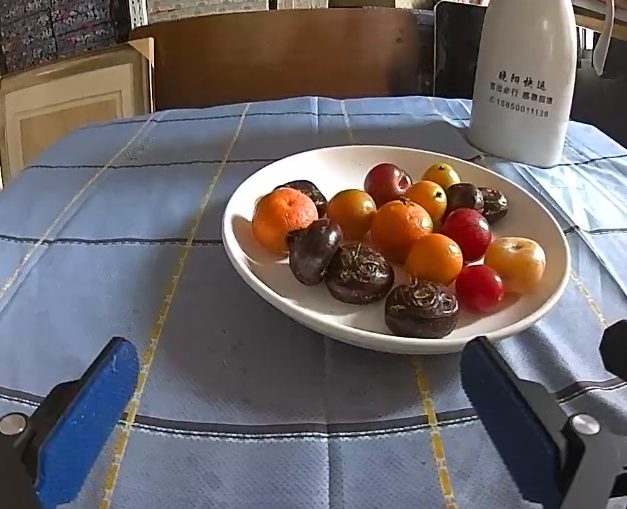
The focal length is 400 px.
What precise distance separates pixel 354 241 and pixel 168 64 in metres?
1.07

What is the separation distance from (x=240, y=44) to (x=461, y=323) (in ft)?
3.65

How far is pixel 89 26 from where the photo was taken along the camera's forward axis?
101.3 cm

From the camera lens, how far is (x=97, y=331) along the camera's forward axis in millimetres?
232

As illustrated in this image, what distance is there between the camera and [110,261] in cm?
29.1

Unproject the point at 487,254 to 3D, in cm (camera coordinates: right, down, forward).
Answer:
(11.6, 0.1, 24.6)

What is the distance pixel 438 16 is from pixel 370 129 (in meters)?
0.76

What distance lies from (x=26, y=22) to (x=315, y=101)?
1212 millimetres

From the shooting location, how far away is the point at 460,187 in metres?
0.30

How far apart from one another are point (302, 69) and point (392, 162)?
2.859ft

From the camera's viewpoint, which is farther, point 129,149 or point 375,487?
point 129,149

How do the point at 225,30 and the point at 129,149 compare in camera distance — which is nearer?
the point at 129,149

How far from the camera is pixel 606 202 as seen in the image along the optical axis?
370 mm

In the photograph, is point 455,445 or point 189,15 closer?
point 455,445

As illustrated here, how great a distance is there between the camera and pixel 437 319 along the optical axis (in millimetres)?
204

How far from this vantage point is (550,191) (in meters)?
0.38

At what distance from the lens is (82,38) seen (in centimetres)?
103.4

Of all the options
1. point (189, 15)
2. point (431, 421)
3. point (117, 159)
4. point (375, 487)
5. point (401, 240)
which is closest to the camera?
point (375, 487)

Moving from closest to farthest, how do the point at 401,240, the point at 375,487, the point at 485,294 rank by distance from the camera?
the point at 375,487
the point at 485,294
the point at 401,240

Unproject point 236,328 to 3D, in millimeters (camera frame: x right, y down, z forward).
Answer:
(-47, 46, 241)

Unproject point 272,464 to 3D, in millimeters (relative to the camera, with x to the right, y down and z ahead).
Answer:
(-19, 100, 169)

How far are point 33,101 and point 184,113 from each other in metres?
0.86

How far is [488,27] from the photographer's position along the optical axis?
1.313 feet
